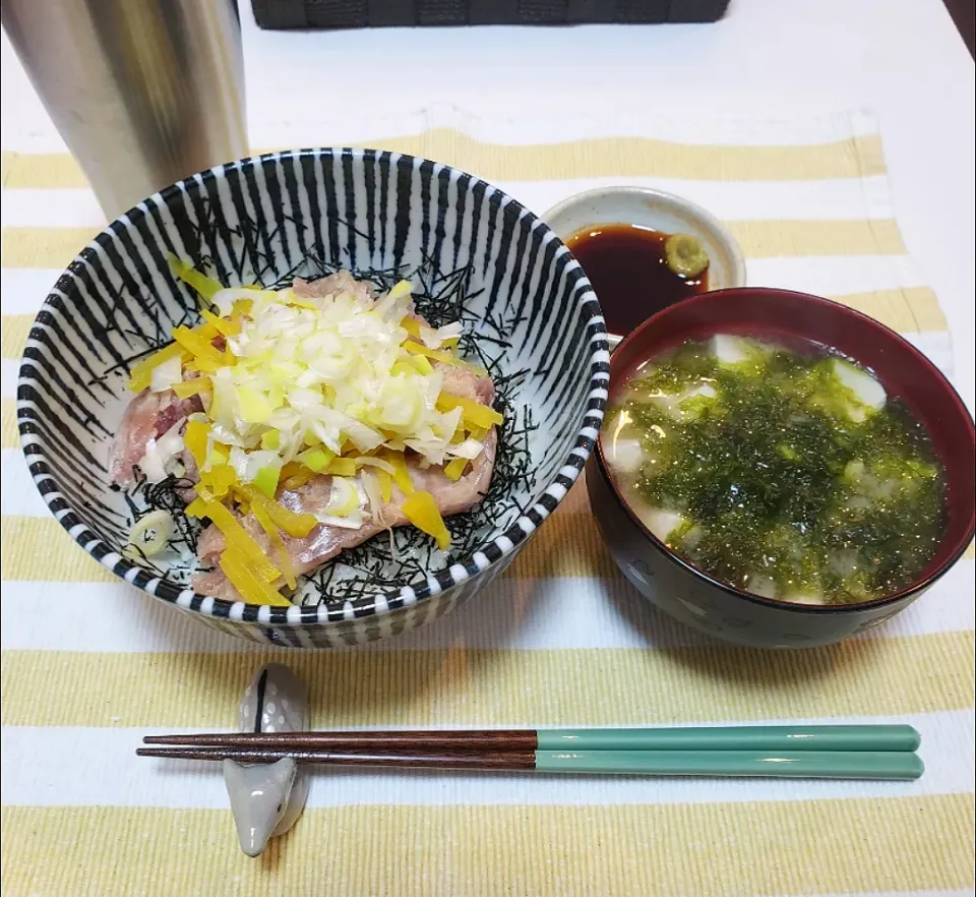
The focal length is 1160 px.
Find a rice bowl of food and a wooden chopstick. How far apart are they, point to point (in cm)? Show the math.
Rice bowl of food: at (315, 394), depth: about 32.2 cm
Wooden chopstick: at (600, 758), depth: about 32.0 cm
Offset across the image: about 12.8 cm
Depth offset = 32.2 - 32.0 = 0.2 cm
Straight-line distance = sqrt(offset across the image^2 + depth offset^2) = sqrt(12.8^2 + 0.2^2) = 12.8 cm
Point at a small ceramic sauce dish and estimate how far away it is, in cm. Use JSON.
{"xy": [645, 250], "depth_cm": 41.2}
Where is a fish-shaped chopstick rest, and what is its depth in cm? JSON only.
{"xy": [268, 781], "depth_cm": 30.6}
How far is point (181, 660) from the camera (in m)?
0.337
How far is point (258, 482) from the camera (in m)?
0.321
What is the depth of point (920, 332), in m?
0.406
